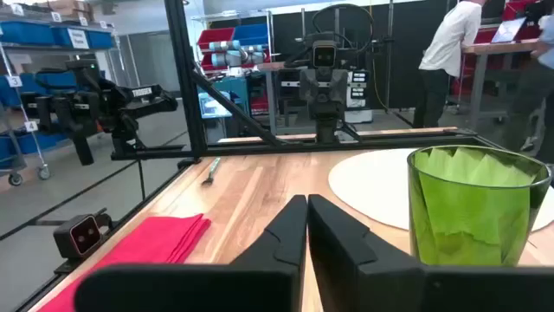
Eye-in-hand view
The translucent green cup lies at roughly 17 cm from the camera.
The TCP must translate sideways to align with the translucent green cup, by 12 cm to the right.
